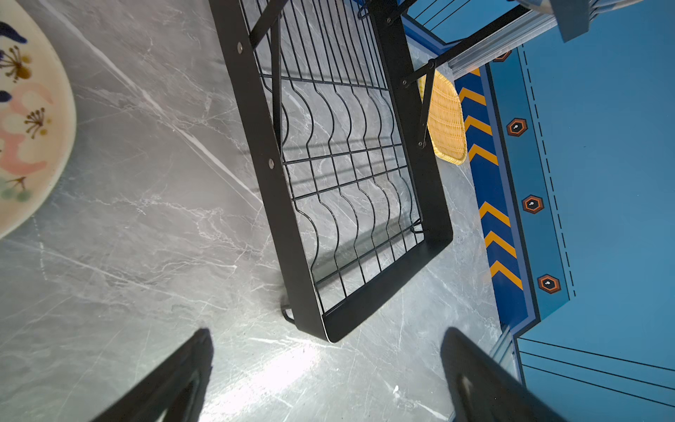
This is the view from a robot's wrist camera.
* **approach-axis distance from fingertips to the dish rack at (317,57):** 12.4 in
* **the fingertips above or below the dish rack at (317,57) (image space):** below
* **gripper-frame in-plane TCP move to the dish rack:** 0.7 in to the left, 4.5 in up
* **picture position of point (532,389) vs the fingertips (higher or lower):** lower
